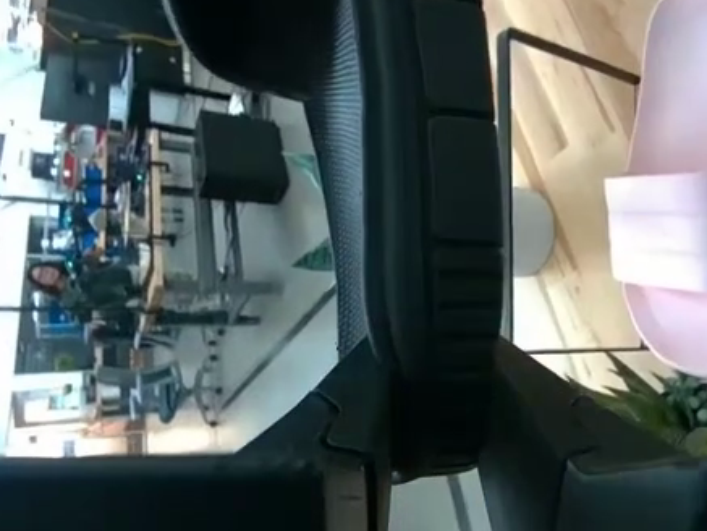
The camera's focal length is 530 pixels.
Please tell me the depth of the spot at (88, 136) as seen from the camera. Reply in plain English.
I'd say 4.20 meters.
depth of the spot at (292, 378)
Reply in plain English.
About 3.51 meters from the camera.
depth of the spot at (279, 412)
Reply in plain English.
3.69 meters.
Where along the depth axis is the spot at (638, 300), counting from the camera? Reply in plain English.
Somewhere near 0.35 meters.
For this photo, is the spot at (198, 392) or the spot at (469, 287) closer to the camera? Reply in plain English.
The spot at (469, 287), by the look of it.
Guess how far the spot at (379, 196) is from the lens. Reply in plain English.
I'd estimate 0.08 meters.
